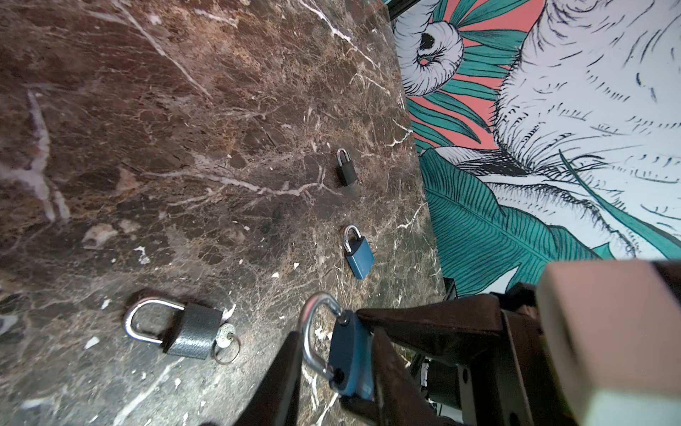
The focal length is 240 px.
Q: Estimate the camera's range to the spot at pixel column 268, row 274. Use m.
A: It's about 0.237 metres away.
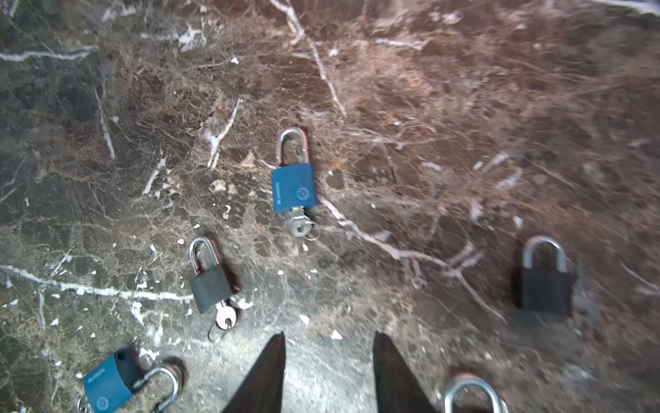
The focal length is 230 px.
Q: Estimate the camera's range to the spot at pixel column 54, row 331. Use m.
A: It's about 0.221 metres away.
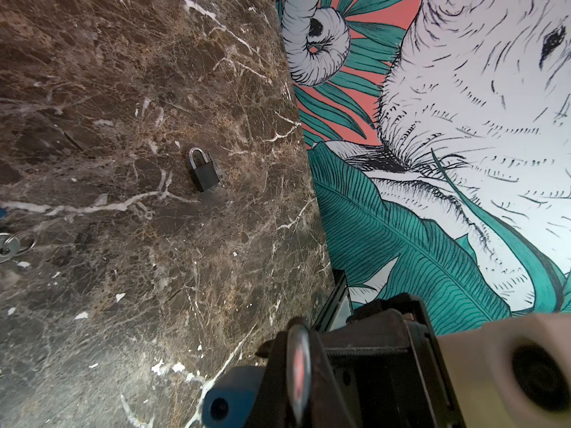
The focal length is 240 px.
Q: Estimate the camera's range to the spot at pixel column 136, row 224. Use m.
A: It's about 0.246 metres away.
